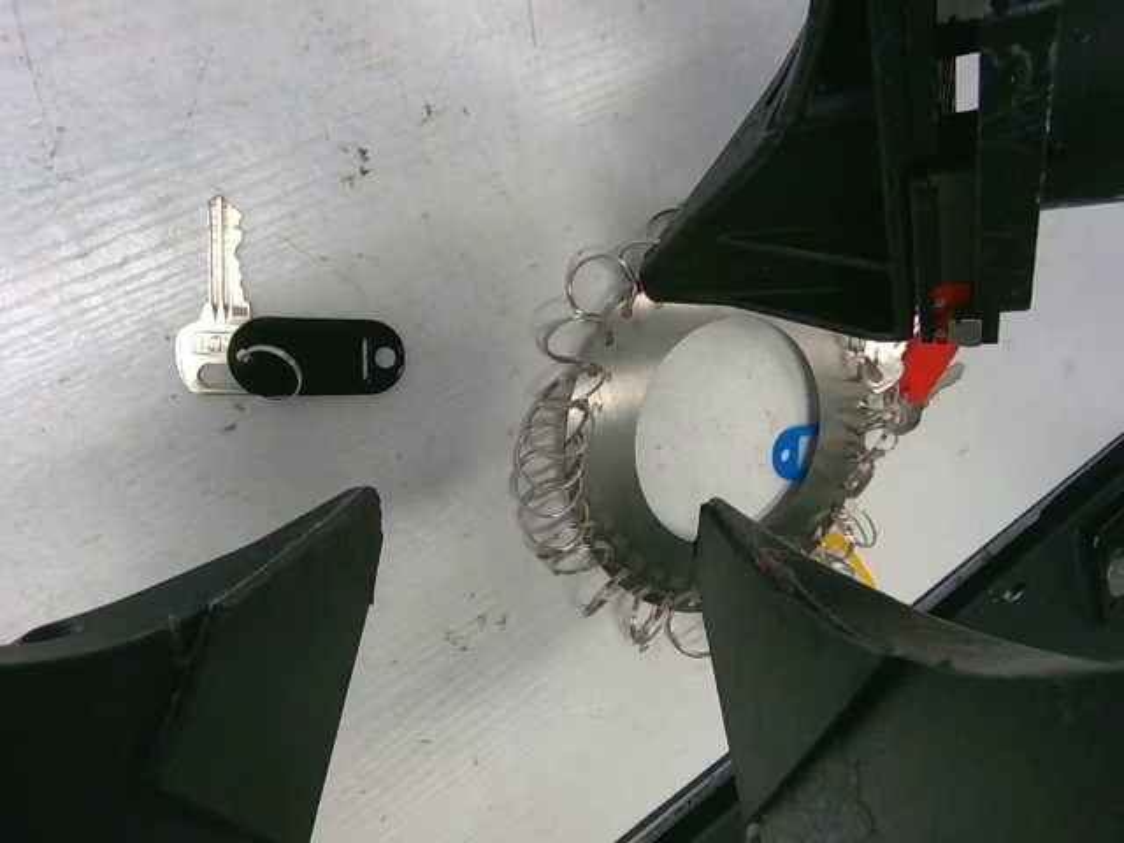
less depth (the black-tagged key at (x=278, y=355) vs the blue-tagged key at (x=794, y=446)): the black-tagged key
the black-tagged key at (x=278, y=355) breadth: 2 centimeters
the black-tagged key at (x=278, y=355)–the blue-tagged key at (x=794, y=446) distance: 20 centimeters
